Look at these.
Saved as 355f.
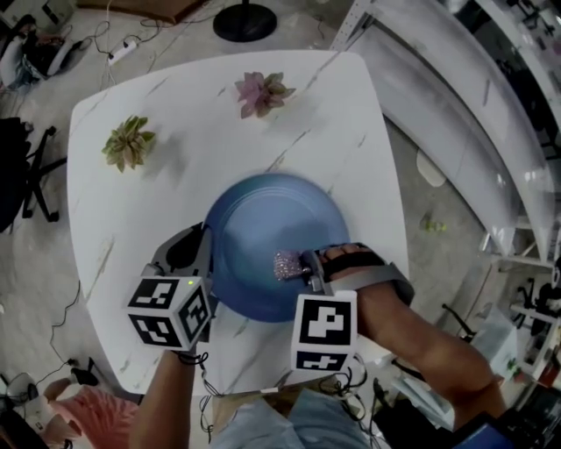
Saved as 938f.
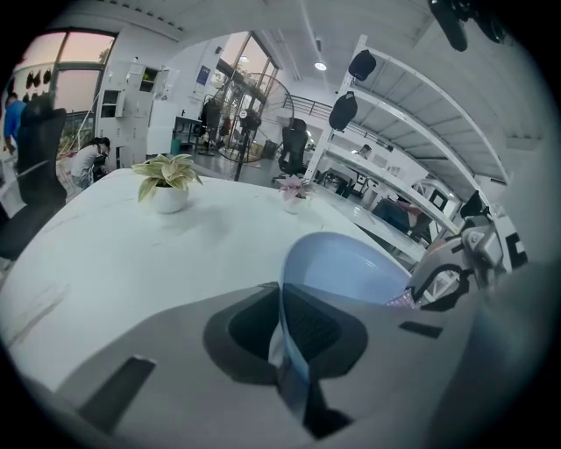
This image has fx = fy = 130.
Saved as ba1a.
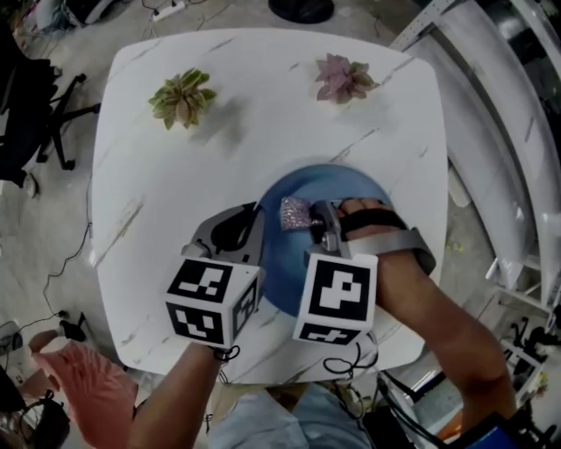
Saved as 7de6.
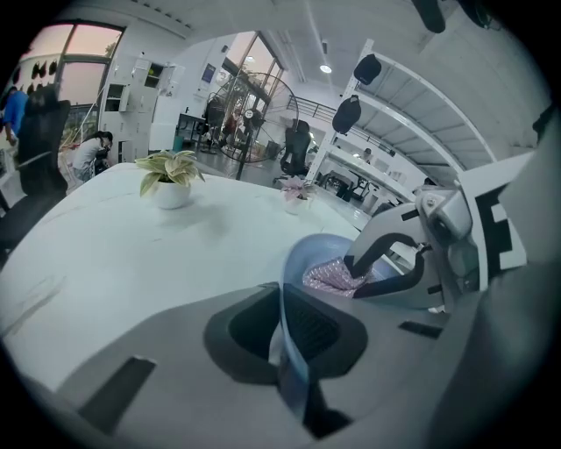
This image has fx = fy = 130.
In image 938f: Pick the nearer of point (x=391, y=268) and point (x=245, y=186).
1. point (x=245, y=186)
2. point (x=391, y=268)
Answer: 2.
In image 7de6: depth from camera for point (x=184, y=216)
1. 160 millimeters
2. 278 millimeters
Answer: 1.
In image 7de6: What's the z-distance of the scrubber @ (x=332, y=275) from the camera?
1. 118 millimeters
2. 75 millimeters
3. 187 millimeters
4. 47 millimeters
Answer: 1.
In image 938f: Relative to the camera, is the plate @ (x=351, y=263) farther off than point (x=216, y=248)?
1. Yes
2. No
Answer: 1.
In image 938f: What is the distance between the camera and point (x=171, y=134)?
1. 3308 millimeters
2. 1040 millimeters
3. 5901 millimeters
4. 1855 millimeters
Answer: 4.
